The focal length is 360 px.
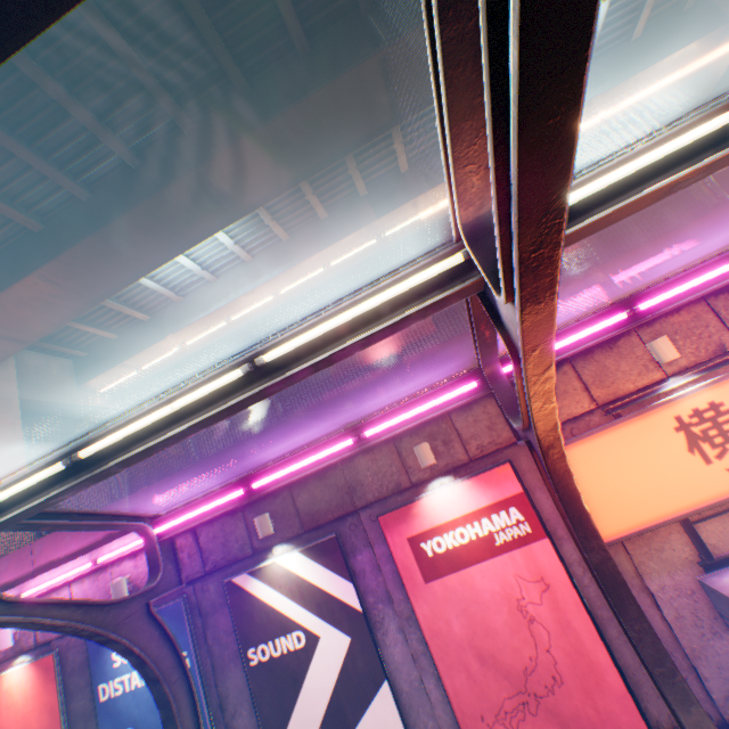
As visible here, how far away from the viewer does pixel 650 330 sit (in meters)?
6.45

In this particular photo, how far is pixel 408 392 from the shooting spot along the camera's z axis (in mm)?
7430

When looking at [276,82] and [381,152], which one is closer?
[276,82]

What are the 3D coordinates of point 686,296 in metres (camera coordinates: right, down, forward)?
(4.93, -1.04, 5.59)

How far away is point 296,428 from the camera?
7.91 meters

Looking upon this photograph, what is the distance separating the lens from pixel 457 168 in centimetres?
252

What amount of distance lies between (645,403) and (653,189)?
4582 mm

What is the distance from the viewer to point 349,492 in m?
7.28

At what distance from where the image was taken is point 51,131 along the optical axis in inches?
346

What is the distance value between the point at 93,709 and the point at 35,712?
1442 millimetres

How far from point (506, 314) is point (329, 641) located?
22.3ft

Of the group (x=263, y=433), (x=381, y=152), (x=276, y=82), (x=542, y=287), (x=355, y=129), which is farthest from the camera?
(x=381, y=152)

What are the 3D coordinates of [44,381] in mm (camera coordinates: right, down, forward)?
(-13005, 672, 14836)

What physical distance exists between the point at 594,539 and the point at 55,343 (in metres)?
19.1

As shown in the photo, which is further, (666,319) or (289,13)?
(289,13)

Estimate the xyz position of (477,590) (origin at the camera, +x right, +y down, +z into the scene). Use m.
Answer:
(1.94, 3.88, 6.25)

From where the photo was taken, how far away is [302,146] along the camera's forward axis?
986 centimetres

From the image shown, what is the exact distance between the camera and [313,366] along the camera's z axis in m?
3.62

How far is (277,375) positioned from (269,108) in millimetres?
8471

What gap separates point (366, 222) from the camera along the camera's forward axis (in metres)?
13.9

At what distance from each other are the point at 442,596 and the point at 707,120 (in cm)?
713

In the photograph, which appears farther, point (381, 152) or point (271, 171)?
point (381, 152)

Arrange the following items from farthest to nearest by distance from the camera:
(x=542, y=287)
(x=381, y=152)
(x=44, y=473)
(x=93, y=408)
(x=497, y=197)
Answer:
(x=93, y=408), (x=381, y=152), (x=44, y=473), (x=542, y=287), (x=497, y=197)
